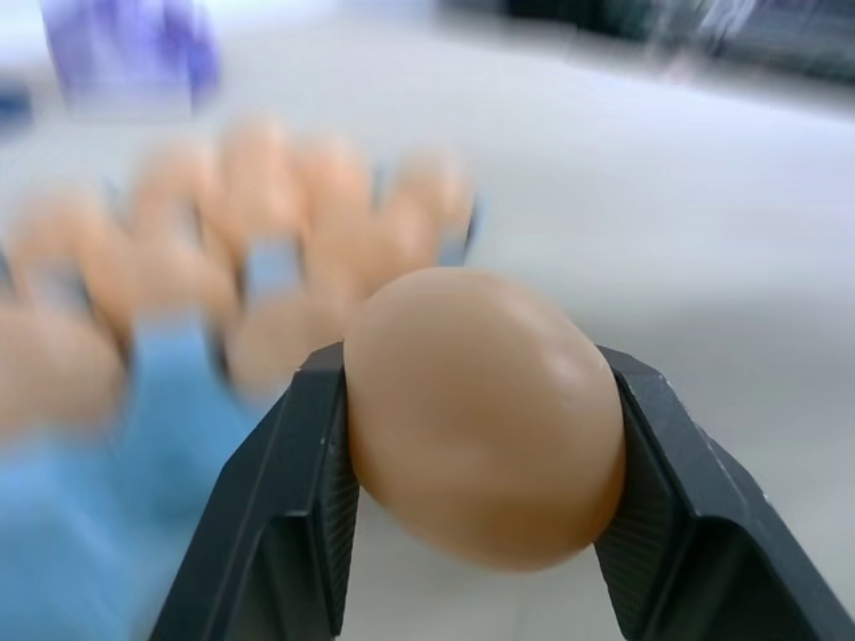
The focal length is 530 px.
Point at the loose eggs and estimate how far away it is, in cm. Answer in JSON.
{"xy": [482, 417], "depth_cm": 7.0}
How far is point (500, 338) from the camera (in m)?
0.072
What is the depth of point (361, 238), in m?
0.198
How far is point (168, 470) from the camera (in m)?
0.131
